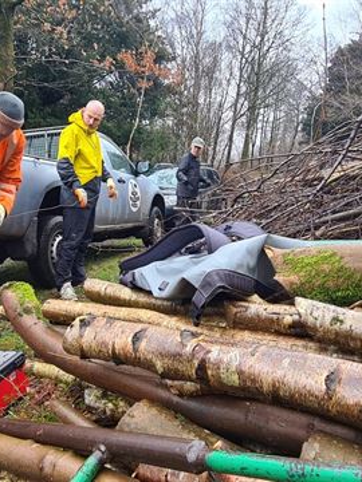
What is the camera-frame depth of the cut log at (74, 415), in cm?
238.3
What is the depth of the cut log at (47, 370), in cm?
279.3
